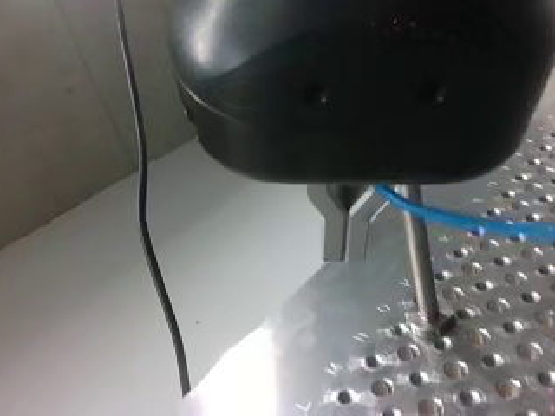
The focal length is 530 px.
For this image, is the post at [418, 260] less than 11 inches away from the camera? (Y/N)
Y
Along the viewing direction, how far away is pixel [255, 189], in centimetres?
about 209.6 centimetres
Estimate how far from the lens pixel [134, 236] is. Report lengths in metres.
about 2.010 metres
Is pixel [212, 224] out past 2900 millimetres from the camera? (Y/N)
N
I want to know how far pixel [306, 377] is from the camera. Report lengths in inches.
about 8.3 inches
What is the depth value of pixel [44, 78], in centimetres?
about 230.0 centimetres
